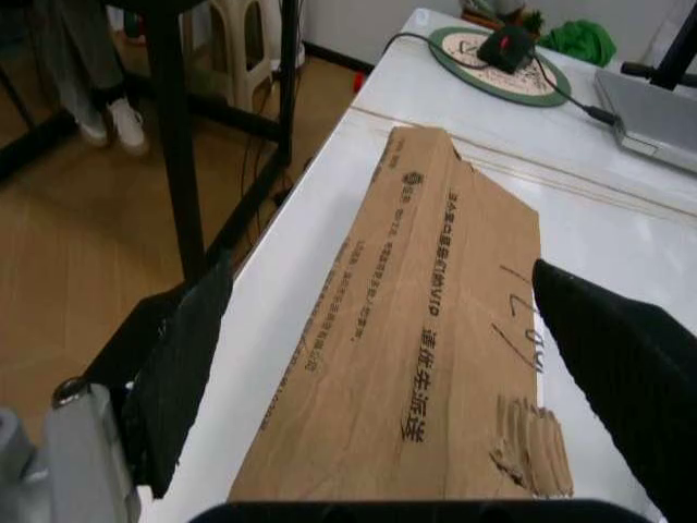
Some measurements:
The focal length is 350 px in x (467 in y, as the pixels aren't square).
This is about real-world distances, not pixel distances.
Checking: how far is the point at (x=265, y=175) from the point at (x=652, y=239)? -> 1.31 m
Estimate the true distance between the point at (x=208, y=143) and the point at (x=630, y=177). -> 1.64 m
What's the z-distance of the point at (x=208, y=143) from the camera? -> 1.67 m
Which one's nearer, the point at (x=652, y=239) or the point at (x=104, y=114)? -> The point at (x=652, y=239)
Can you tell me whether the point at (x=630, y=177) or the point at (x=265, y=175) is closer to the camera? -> The point at (x=630, y=177)
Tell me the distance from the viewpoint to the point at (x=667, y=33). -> 1.79 m
